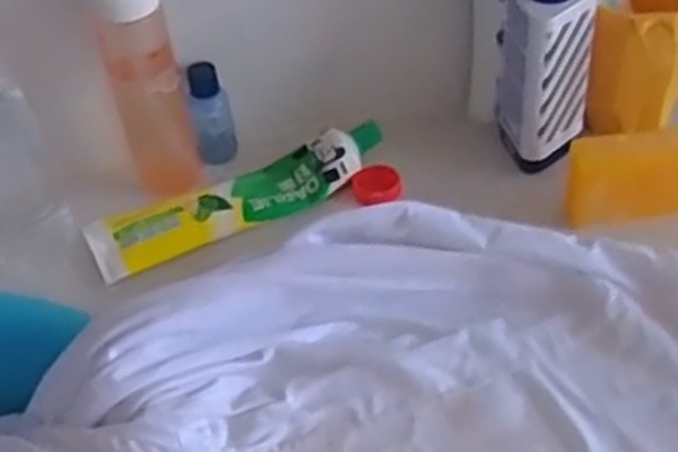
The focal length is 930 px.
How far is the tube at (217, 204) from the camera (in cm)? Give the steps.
Opposite edges: (93, 254), (381, 139)
Physical size ≈ 20.9 cm
Size in pixels = sqrt((381 - 93)^2 + (254 - 139)^2) = 310 px
Distance from the camera = focal length * physical size / size in pixels = 930 * 20.9 / 310 = 62.7 cm
